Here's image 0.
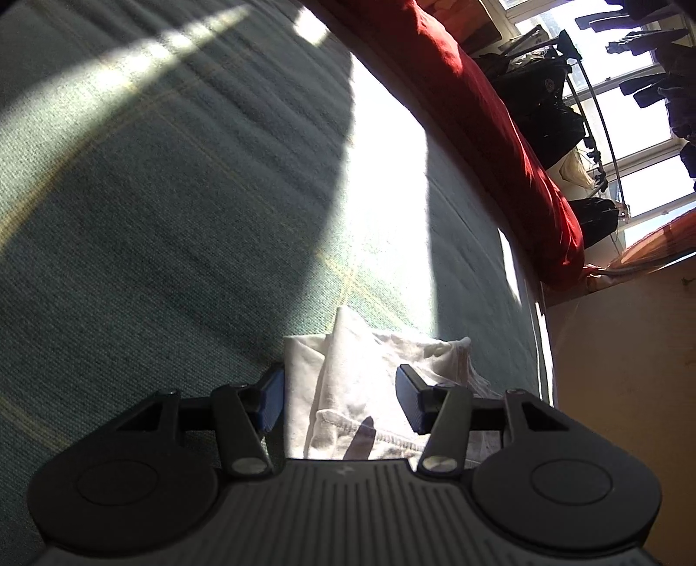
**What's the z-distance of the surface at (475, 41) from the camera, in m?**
1.186

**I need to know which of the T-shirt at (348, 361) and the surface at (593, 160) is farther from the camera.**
surface at (593, 160)

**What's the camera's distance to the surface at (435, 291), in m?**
0.298

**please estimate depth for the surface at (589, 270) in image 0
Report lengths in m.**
1.690

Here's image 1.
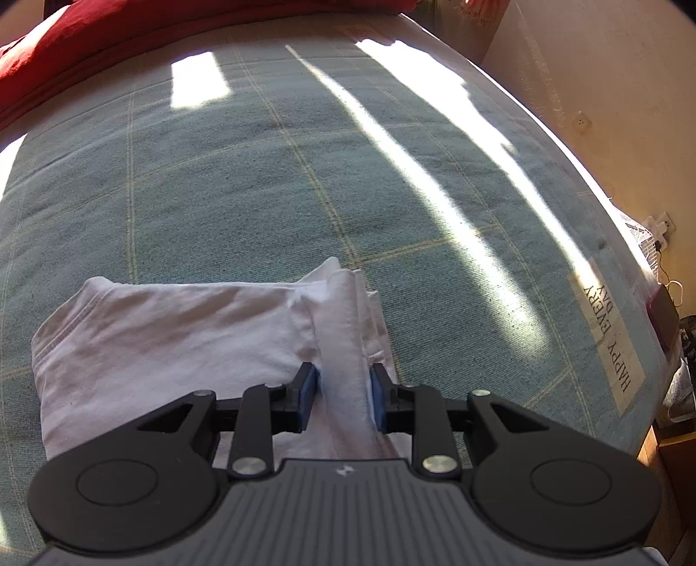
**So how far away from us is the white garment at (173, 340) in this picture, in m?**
0.155

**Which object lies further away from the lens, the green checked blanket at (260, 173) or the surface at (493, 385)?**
green checked blanket at (260, 173)

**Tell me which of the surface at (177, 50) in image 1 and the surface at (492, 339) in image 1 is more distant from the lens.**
surface at (177, 50) in image 1

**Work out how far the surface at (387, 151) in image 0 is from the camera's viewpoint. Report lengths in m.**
0.330

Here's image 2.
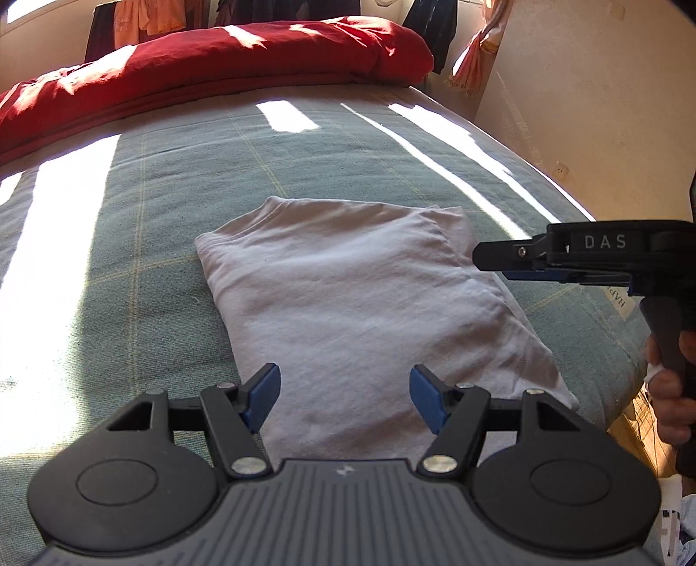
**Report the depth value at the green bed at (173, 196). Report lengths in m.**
0.322

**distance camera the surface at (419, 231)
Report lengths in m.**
0.286

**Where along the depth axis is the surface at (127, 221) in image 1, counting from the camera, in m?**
0.221

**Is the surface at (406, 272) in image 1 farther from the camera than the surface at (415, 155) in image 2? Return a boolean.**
False

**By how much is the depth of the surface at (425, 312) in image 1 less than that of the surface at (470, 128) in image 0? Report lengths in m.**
0.358

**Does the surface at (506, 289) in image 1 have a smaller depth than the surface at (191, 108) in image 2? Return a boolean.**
True

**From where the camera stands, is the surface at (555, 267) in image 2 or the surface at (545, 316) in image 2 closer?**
surface at (555, 267) in image 2

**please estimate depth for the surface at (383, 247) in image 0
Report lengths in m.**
0.253

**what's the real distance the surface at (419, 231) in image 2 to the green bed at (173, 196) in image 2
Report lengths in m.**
0.269

